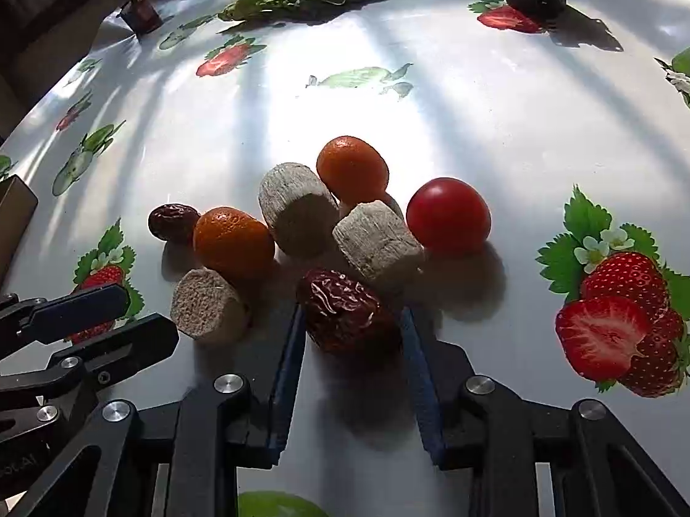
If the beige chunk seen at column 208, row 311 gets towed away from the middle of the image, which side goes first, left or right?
left
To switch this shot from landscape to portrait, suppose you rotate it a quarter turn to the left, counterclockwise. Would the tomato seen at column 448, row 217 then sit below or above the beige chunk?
above
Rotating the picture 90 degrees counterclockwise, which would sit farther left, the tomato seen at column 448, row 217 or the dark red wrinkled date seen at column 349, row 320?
the tomato
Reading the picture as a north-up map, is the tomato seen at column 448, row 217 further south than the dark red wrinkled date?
no
